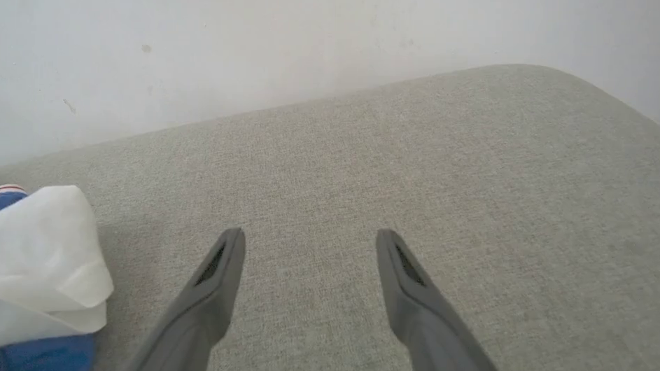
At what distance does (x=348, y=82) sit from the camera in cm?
46.5

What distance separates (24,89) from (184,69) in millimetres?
196

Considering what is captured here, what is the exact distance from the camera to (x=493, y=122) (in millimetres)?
274

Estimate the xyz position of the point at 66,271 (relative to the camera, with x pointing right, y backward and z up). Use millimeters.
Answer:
(-115, -141, -37)

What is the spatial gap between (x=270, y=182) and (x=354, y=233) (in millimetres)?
75

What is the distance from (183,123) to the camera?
45.9 cm

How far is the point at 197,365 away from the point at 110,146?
0.317 metres

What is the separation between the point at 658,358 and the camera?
5.30 inches

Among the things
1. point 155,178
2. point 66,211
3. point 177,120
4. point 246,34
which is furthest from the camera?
point 177,120

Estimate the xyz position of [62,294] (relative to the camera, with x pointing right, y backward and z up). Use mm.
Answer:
(-109, -131, -44)

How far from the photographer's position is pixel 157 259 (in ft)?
0.618

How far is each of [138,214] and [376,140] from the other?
176 millimetres

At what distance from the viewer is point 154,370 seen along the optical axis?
61 millimetres

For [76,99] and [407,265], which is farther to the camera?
[76,99]

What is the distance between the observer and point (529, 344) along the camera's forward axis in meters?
0.141

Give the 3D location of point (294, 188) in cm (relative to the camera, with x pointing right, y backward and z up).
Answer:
(-2.4, -22.6, -0.2)

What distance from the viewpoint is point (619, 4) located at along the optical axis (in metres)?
0.455

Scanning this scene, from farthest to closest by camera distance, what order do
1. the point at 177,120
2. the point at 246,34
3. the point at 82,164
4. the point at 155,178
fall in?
1. the point at 177,120
2. the point at 246,34
3. the point at 82,164
4. the point at 155,178

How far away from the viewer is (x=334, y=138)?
273mm

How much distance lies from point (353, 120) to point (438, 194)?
11.5 cm

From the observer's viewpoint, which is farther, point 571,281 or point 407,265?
point 571,281

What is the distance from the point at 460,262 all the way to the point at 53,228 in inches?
7.64

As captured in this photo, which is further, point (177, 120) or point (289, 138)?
point (177, 120)
